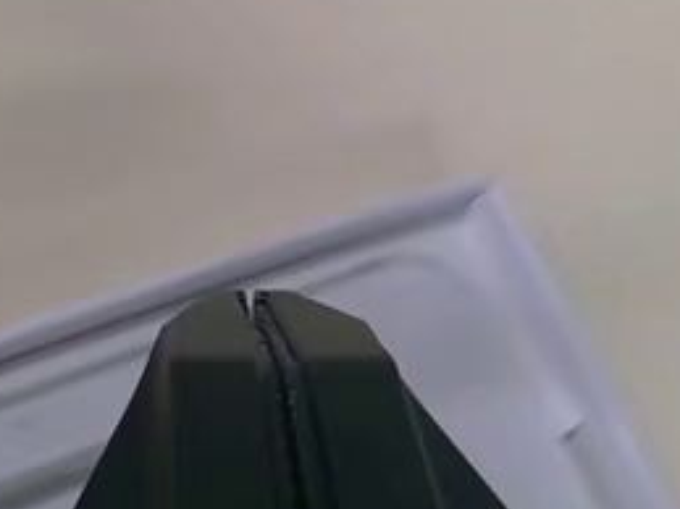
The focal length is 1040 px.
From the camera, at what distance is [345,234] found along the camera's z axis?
154 mm

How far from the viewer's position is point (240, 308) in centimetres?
9.1

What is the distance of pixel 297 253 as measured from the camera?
0.486ft

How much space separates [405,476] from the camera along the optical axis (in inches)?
2.73

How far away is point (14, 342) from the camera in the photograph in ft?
0.385

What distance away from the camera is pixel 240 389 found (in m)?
0.074
